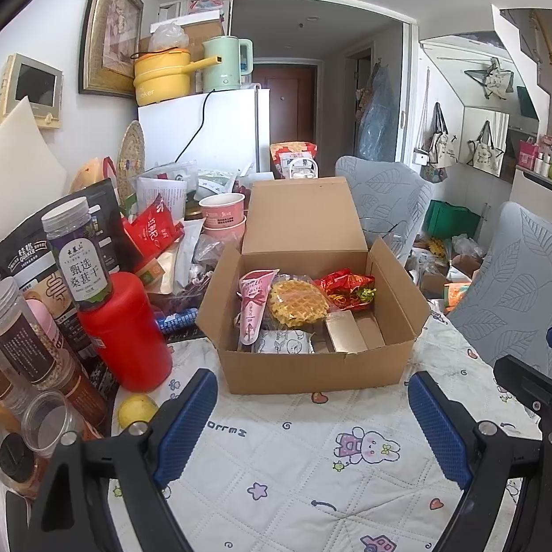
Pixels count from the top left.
Answer false or true: the red canister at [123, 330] would be the shorter one if set beside the cardboard box at [302, 224].
True
Trimming the picture from its right side, which would disappear sooner: the red canister or the red snack packet at [351, 291]?
The red snack packet
Which sits closer to the frame's right border: the red canister or the red snack packet at [351, 291]?
The red snack packet
If the camera focused exactly on the red snack packet at [351, 291], would the red canister be blurred because it lies in front of the focus or behind the focus?
In front of the focus
Is it a mistake to try to cover the cardboard box at [302, 224] with a cloth cut exactly to the outline of the red canister?
Yes
